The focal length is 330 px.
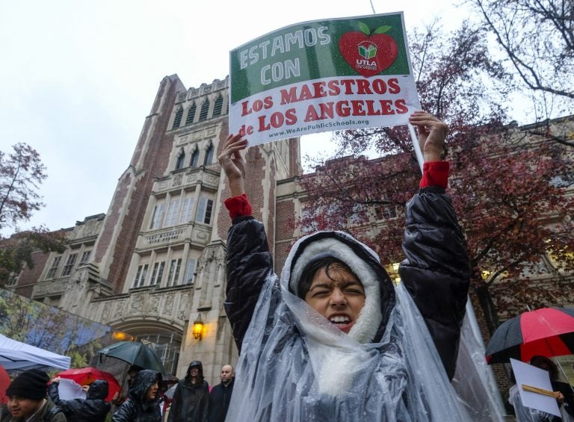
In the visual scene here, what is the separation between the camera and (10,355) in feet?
18.9

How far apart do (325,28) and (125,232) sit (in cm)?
1708

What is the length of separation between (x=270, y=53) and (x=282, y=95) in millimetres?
536

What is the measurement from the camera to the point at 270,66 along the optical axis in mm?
3135

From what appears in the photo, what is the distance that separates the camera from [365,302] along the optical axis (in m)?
1.48

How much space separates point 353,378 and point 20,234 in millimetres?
22335

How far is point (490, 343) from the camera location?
4297 mm

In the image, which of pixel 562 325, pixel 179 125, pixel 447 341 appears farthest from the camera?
pixel 179 125

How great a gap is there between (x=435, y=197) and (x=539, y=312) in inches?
150

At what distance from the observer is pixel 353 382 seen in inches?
45.4

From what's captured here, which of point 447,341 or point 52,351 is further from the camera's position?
point 52,351

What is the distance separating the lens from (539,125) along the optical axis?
9.09 m

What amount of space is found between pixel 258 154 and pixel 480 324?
13173 mm

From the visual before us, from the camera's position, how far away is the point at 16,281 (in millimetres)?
20328

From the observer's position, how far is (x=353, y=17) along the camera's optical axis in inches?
132

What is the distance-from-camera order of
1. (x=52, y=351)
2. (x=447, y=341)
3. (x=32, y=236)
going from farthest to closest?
1. (x=32, y=236)
2. (x=52, y=351)
3. (x=447, y=341)

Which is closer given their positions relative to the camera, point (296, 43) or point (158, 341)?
point (296, 43)

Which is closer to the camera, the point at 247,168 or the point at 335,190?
the point at 335,190

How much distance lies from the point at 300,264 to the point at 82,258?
2204cm

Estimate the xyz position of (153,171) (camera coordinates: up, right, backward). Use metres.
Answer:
(2.56, -8.63, -21.11)

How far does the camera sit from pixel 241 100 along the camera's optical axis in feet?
10.0

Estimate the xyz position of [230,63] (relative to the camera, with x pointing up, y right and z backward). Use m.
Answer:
(1.51, -0.58, -3.33)

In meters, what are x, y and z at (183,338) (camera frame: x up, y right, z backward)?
(-4.52, -3.66, -11.55)
